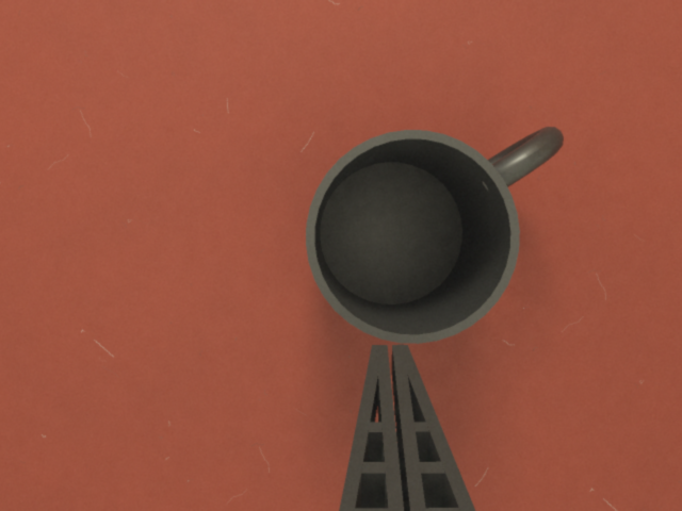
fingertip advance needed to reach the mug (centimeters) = 16
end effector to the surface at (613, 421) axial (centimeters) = 12
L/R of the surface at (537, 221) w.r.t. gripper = right
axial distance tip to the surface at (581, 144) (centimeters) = 18
